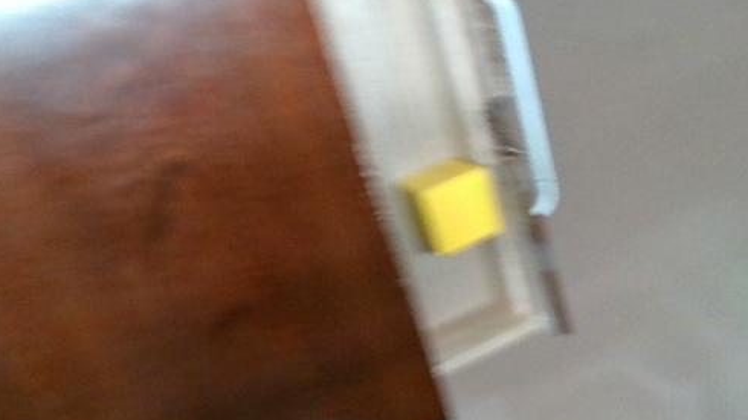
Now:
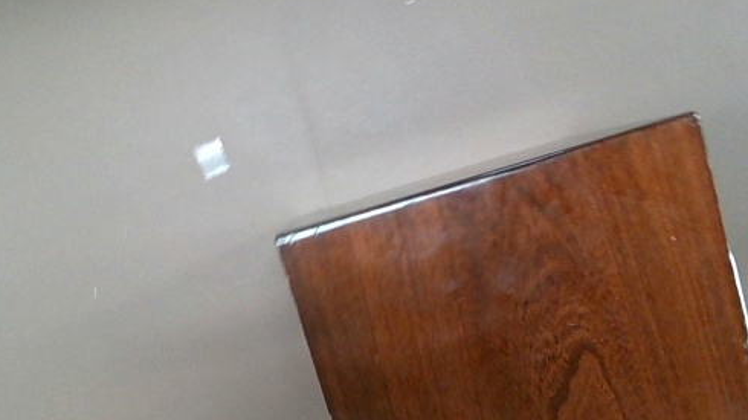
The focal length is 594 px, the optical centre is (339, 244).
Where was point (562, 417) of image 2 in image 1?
[160, 250]
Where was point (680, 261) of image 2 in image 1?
[270, 61]
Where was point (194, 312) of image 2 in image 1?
out of view
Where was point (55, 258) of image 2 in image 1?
out of view
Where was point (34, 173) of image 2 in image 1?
out of view
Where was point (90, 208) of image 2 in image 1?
out of view
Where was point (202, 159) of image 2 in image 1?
out of view
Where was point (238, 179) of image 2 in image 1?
out of view
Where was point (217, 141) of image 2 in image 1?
out of view
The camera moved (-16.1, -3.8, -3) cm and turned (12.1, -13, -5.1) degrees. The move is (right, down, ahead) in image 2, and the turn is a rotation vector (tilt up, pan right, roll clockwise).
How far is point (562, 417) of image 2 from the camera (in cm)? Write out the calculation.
Match in image 1: (160, 250)
Lens distortion: small
Corrected for the turn = (160, 250) rotated by (-12.1, 13, 5.1) degrees = (292, 365)
Shift in x = 292 - 562 = -270 px
Pixels from centre = 292 - 339 = -47 px
Depth = (focal length * move right - pixels from centre * move ahead) / shift = (594 * (-16.1) - (-47) * (-3)) / (-270) = (-9563.4 - 141) / (-270) = -9704.4 / (-270) = 35.9 cm
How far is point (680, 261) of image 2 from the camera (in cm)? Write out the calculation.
Match in image 1: (270, 61)
Lens distortion: small
Corrected for the turn = (270, 61) rotated by (-12.1, 13, 5.1) degrees = (416, 193)
Shift in x = 416 - 680 = -264 px
Pixels from centre = 416 - 339 = 77 px
Depth = (focal length * move right - pixels from centre * move ahead) / shift = (594 * (-16.1) - 77 * (-3)) / (-264) = (-9563.4 - (-231)) / (-264) = -9332.4 / (-264) = 35.4 cm
